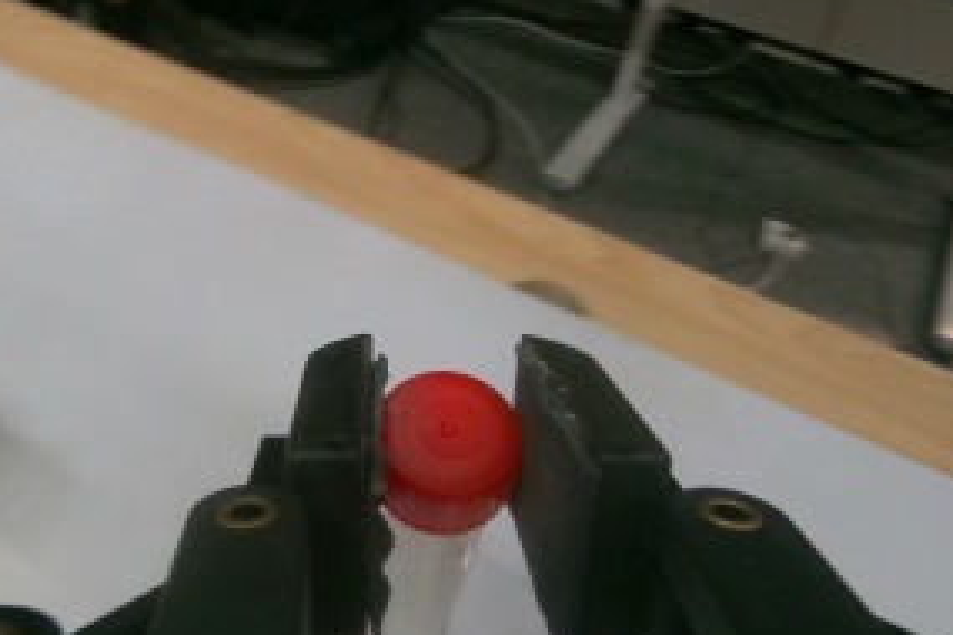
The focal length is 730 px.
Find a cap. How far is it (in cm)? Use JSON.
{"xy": [449, 432], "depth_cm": 8.7}
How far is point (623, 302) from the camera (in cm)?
42.0
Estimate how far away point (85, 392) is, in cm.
33.6
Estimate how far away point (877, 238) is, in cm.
141.5
